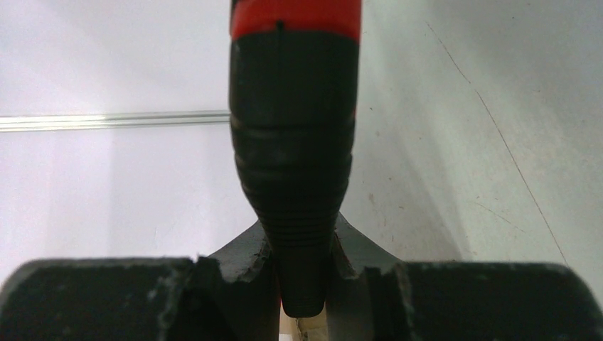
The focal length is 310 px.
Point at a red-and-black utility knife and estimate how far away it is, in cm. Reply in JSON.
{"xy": [296, 35], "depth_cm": 5.2}
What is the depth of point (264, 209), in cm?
7.3
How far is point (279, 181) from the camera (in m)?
0.065
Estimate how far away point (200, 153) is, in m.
0.879
